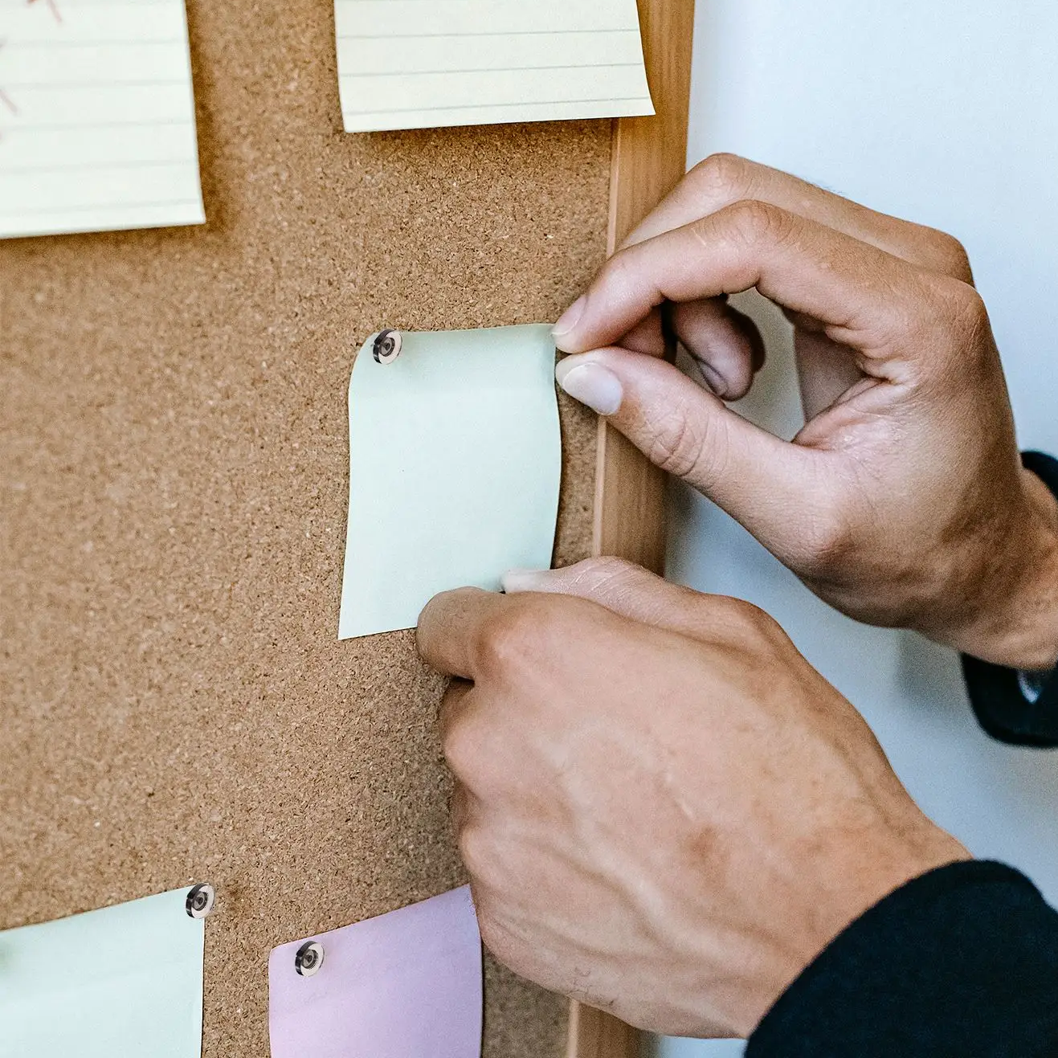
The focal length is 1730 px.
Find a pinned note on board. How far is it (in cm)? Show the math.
Position in the image: (447, 467)
Endpoints: (391, 629), (496, 328)
Size in pixels = sqrt((496 - 391)**2 + (629 - 328)**2) = 319 px
True size ~ 7.8 cm
Depth = focal length * true size / size in pixels = 1730 * 7.8 / 319 = 42.3 cm
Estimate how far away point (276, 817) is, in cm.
40.6
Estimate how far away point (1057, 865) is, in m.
0.592
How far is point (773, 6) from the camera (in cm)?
48.2
